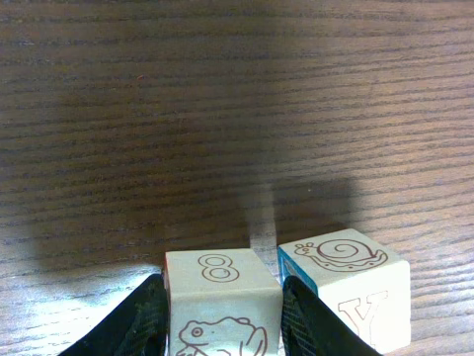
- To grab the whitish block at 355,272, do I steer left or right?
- Right!
